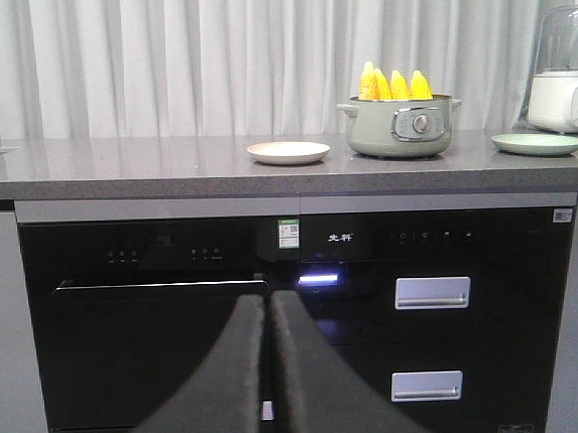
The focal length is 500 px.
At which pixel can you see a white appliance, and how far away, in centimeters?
(565, 92), 146.5 centimeters

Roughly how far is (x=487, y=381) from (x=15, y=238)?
1099mm

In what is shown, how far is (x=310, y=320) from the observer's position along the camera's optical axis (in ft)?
0.334

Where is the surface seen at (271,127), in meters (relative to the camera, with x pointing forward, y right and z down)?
(1.637, -0.056, -0.294)

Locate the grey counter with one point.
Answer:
(106,167)

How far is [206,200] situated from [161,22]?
2.540 ft

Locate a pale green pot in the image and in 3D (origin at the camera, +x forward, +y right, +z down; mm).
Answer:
(399, 127), at (1108, 243, -196)

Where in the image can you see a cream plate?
(287, 152)

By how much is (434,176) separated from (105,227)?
68.9 centimetres

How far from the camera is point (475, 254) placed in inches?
44.03

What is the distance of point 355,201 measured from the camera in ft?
3.484

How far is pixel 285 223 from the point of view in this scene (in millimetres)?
1065

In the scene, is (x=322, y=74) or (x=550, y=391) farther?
(x=322, y=74)

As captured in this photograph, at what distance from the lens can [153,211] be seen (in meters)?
1.035

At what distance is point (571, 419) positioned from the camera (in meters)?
1.259

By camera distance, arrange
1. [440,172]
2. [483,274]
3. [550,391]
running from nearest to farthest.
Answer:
1. [440,172]
2. [483,274]
3. [550,391]

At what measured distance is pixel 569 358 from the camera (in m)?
1.207

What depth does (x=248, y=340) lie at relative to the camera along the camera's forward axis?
9.3 centimetres

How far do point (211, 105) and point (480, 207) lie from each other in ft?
2.931

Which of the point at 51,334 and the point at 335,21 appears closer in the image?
the point at 51,334

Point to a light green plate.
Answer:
(538,144)

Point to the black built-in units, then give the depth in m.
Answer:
(156, 342), 1.112 m

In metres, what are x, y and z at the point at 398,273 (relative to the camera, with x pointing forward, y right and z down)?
(1.119, 0.241, 0.125)
